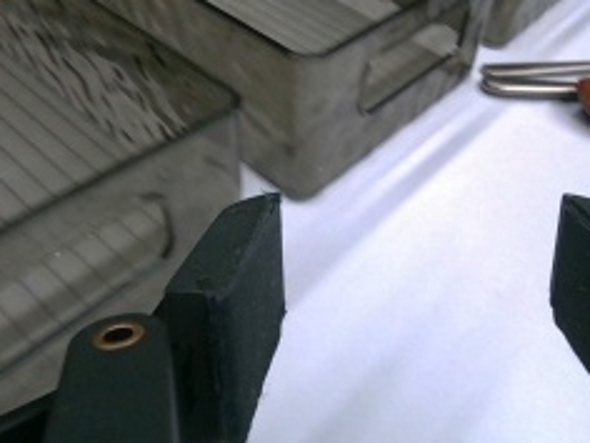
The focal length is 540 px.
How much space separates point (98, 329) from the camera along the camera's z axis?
0.07m

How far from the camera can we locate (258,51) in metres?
0.20

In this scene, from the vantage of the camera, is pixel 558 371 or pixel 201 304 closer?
pixel 201 304

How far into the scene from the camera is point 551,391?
192 mm

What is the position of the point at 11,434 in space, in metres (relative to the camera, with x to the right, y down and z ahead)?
(-0.032, 0.024, 0.068)

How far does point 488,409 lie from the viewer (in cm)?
18.8

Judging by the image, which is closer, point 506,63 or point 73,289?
point 73,289

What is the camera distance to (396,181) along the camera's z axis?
25.8cm

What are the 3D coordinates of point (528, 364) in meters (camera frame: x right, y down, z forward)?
(0.089, 0.055, 0.198)

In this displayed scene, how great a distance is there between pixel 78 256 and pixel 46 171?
5.2cm

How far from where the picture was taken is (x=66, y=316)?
211mm

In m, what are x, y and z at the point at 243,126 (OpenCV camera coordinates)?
(-0.021, -0.042, 0.241)

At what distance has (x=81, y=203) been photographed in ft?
0.49

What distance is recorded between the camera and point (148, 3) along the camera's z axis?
240 mm

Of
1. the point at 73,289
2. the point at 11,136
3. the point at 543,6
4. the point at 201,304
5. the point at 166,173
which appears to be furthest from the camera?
the point at 543,6

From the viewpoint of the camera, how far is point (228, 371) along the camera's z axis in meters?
0.08

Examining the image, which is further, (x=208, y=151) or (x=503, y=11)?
(x=503, y=11)

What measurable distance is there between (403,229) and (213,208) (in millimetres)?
89

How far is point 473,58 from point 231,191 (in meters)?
0.18

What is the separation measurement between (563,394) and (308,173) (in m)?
0.13

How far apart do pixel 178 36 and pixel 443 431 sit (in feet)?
0.62

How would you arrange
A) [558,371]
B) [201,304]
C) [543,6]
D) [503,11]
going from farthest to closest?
[543,6]
[503,11]
[558,371]
[201,304]

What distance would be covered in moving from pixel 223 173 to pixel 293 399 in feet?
0.27
